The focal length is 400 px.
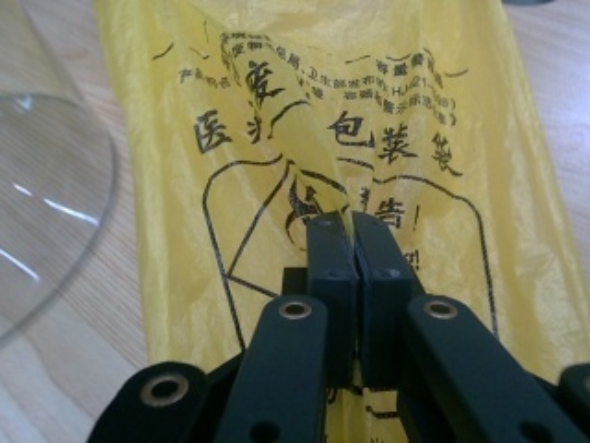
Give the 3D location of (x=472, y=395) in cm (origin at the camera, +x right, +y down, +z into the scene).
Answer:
(2.3, 2.3, 5.1)

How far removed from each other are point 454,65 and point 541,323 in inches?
4.74

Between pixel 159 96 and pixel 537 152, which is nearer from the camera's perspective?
pixel 537 152

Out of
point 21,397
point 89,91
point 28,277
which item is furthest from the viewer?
point 89,91

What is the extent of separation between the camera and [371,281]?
77 millimetres

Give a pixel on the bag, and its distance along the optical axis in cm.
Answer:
(364,139), 16.1 cm

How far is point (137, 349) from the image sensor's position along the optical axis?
127mm

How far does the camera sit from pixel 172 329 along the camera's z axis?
11.9cm

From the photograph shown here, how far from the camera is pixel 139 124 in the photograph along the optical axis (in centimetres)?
17.5

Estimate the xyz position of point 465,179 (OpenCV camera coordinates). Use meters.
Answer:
(0.062, -0.015, 0.144)

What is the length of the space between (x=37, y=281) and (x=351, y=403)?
129mm

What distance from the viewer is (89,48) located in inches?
8.81

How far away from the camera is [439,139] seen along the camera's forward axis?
0.508ft

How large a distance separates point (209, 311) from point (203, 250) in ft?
0.08

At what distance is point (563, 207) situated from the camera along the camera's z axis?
133mm

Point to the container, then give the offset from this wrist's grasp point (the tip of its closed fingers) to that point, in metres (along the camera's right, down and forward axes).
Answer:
(4, 185), offset (-0.141, -0.022, 0.069)

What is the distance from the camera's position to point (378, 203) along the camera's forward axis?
0.14 meters

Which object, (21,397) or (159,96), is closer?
(21,397)

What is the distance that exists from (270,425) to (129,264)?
119 mm
